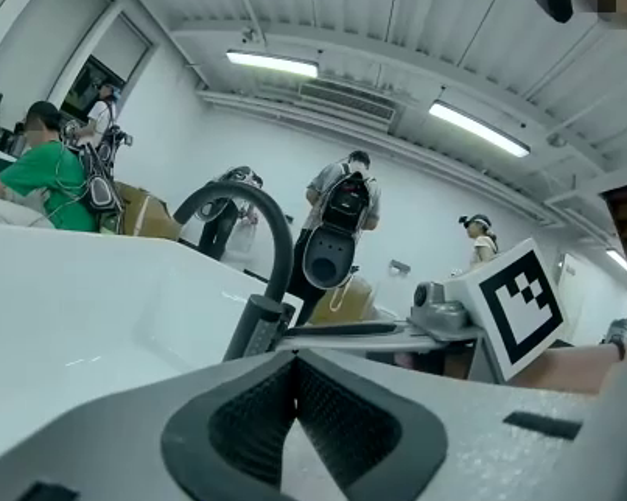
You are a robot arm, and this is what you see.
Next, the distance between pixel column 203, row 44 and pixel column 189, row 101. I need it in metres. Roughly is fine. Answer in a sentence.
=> Pixel column 203, row 44 and pixel column 189, row 101 are 1.06 metres apart.
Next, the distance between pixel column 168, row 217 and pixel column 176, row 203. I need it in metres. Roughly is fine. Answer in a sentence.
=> Pixel column 168, row 217 and pixel column 176, row 203 are 1.55 metres apart.
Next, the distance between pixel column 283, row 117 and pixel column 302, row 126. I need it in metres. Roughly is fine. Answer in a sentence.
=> Pixel column 283, row 117 and pixel column 302, row 126 are 0.38 metres apart.
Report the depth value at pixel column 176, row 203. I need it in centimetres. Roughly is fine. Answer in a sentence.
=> From the viewpoint of this photo, pixel column 176, row 203 is 375 centimetres away.
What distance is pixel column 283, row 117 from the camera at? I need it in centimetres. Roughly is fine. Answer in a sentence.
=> Along the camera's viewing axis, pixel column 283, row 117 is 357 centimetres out.
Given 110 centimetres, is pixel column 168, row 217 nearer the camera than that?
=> no
